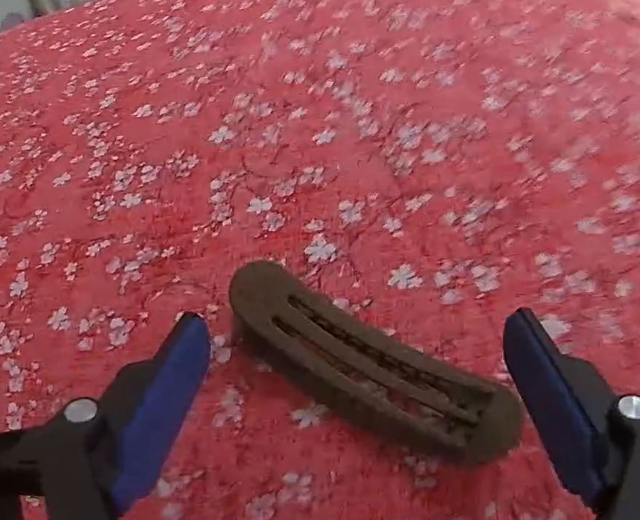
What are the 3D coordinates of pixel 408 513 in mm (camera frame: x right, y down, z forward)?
(26, 83, 128)

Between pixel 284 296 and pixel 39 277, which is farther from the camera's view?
pixel 39 277

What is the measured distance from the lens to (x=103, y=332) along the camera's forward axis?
168 millimetres

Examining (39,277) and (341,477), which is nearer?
(341,477)

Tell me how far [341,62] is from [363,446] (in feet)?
0.691

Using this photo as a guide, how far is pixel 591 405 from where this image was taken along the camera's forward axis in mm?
75

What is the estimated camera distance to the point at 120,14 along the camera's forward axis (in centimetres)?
32.3

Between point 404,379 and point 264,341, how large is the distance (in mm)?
53

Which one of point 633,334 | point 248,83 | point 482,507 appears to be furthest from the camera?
point 248,83

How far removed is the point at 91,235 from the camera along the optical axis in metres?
0.195

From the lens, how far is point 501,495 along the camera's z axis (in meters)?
0.126

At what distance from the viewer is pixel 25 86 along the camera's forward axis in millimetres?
278

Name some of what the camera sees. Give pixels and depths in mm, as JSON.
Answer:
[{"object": "floral bedcover", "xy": [289, 138], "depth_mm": 219}, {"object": "brown hair clip", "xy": [373, 372], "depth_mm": 145}]

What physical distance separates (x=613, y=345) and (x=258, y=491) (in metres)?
0.141

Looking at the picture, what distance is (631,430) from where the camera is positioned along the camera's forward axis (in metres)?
0.064

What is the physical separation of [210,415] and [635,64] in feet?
1.118

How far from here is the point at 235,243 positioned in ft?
0.614

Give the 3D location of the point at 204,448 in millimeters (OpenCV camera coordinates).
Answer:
(-41, 66, 144)
